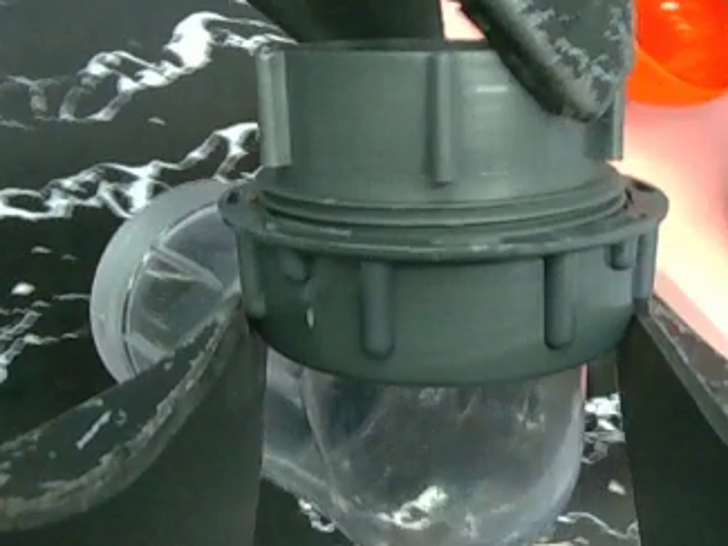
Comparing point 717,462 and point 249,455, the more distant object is point 249,455.
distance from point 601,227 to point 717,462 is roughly 3.7 cm
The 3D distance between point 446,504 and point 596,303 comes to 3.8 cm.
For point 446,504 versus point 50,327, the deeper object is point 50,327.
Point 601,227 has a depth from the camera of 11.3 cm.
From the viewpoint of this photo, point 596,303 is 11.7 cm away.
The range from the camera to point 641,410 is 11.6 cm.
